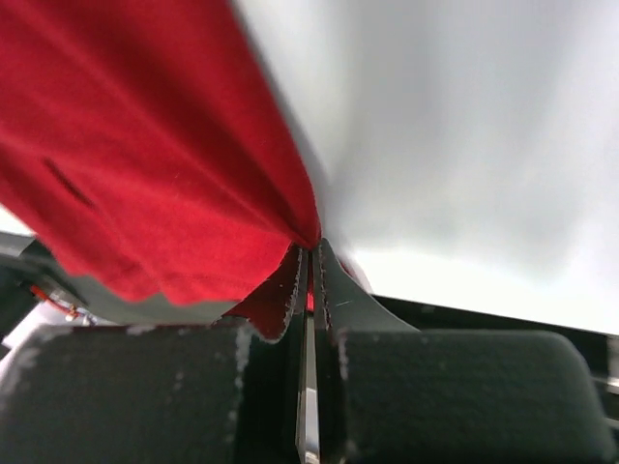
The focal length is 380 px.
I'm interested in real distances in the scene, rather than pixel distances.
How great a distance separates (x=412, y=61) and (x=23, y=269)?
16.76 inches

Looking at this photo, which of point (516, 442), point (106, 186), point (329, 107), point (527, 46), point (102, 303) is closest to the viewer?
point (516, 442)

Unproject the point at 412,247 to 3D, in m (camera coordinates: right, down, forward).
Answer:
(0.037, 0.005, 0.142)

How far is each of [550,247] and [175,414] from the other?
4.82 inches

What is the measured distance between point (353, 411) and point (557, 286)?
126mm

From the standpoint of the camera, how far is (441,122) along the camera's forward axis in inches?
3.98

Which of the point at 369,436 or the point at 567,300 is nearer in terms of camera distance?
the point at 369,436

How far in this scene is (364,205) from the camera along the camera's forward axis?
0.14 meters

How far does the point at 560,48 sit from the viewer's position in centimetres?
7.9

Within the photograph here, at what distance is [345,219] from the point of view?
147 mm

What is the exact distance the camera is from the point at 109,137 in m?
0.17

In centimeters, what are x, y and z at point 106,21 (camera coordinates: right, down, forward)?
(-6.9, -7.1, 12.4)

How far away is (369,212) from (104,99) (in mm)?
118

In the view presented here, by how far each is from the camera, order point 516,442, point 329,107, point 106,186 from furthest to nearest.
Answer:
point 106,186
point 329,107
point 516,442

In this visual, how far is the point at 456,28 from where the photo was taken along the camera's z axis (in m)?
0.08

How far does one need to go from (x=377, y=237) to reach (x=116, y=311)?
300 mm

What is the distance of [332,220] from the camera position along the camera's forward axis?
0.15 metres

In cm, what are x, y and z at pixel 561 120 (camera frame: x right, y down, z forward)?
(5.9, -2.7, 8.8)

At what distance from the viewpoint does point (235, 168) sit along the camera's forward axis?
0.490 ft

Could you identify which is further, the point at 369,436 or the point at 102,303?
the point at 102,303

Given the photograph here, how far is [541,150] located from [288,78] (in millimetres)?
72

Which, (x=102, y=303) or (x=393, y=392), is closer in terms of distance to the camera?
(x=393, y=392)

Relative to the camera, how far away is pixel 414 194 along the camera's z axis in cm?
12.3
